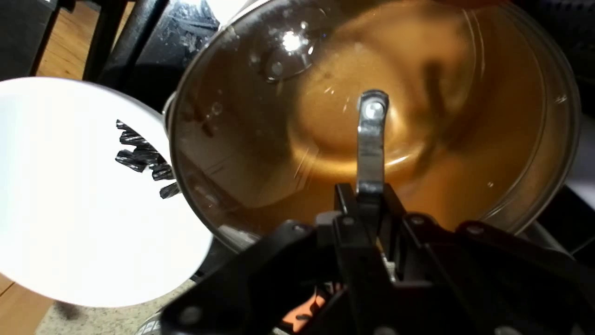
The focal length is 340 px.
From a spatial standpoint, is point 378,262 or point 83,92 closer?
point 378,262

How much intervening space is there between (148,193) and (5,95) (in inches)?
8.03

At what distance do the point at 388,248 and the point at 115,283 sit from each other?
0.445 meters

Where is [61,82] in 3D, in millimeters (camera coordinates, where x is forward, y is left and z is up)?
(303, 212, 77)

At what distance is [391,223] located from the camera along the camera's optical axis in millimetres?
138

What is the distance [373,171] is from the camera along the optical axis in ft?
0.525

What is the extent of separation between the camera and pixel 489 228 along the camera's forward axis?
12.0cm

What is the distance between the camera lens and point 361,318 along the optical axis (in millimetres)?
74

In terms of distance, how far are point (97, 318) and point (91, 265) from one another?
31.9cm

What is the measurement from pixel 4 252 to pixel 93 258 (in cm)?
9.6

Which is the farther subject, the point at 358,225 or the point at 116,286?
the point at 116,286

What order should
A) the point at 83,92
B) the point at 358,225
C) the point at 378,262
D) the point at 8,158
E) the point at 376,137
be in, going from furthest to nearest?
the point at 8,158 > the point at 83,92 > the point at 376,137 > the point at 358,225 > the point at 378,262

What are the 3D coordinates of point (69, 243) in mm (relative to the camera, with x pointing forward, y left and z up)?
(465, 314, -101)

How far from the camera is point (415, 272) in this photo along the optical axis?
111 mm

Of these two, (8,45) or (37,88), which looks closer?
(37,88)

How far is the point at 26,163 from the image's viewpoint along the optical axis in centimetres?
41.8

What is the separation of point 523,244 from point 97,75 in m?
0.490

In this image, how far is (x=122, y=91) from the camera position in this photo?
0.443 meters

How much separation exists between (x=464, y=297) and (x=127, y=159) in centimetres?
47.7

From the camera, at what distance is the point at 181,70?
429 millimetres

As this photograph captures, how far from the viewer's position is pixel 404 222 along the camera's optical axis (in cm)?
12.7

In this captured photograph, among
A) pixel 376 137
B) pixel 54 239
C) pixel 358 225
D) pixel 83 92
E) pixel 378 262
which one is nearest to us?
pixel 378 262

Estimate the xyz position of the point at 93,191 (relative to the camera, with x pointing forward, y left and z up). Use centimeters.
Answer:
(49.0, 29.7, -3.2)
